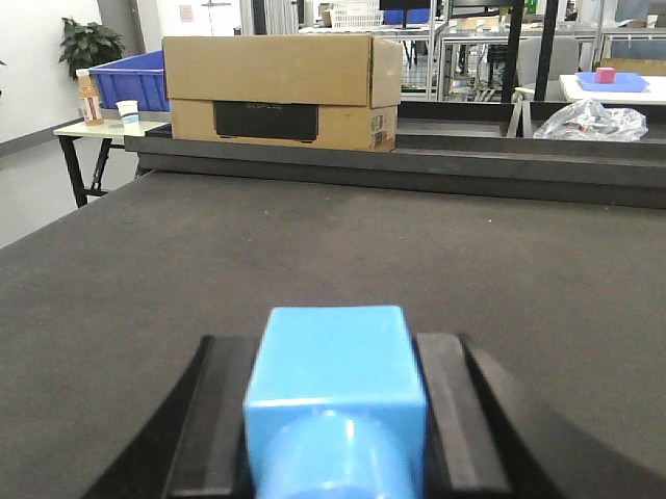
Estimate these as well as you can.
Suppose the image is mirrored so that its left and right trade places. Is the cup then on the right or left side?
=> right
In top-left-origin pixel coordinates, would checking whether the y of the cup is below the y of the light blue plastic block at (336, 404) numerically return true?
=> yes
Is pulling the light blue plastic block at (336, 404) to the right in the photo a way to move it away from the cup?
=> yes
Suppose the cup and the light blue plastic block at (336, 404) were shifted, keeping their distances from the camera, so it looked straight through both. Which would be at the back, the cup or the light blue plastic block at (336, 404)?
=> the cup
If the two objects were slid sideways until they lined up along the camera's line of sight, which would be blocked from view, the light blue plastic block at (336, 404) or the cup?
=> the cup
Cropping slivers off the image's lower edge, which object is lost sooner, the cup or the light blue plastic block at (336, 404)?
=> the light blue plastic block
